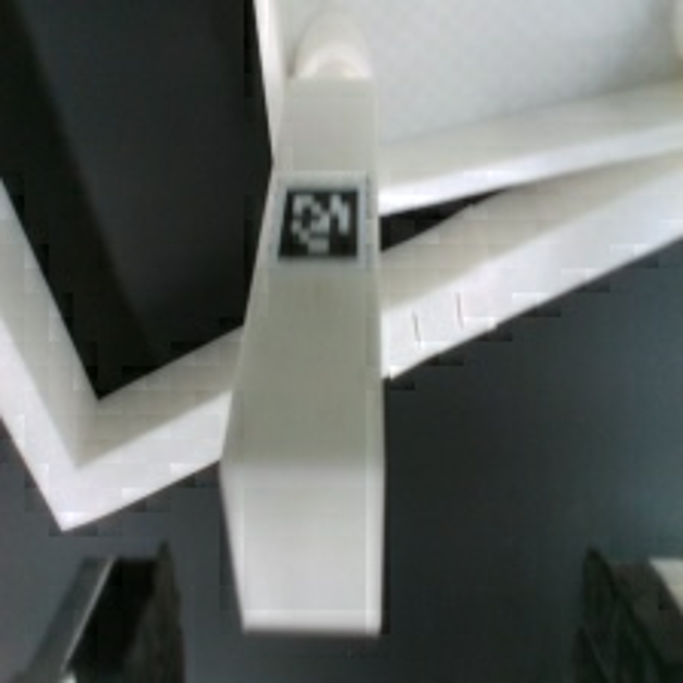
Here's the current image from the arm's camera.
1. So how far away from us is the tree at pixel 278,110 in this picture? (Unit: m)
I can't answer that: there isn't a tree in the photo.
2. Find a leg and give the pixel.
315,367
